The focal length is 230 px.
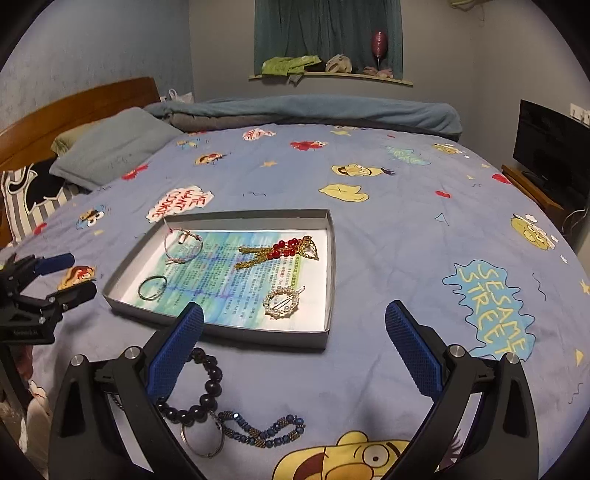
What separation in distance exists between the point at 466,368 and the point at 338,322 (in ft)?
0.557

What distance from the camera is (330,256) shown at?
281 millimetres

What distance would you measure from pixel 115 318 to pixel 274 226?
274 mm

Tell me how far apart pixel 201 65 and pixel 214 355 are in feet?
8.798

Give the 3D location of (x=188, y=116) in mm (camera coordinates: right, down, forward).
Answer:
(-604, -737, 1083)

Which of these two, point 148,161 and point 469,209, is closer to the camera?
point 469,209

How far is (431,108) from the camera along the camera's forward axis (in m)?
0.858

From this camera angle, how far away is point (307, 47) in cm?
194.0

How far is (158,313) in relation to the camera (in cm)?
19.8

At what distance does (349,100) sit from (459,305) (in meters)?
1.121

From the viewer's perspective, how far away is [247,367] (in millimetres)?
183

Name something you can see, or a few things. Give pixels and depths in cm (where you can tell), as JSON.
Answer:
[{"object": "plain metal ring", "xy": [202, 436]}, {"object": "blue cartoon-print quilt", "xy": [387, 236], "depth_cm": 31.6}, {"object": "dark round-bead bracelet", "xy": [207, 395]}]

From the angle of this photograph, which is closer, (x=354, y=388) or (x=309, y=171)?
(x=354, y=388)

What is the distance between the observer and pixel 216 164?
653 millimetres

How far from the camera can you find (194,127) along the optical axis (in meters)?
1.093

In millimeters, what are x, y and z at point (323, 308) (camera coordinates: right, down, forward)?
(33, 69, 229)

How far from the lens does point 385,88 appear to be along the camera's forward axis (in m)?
1.704

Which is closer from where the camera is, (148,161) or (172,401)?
(172,401)
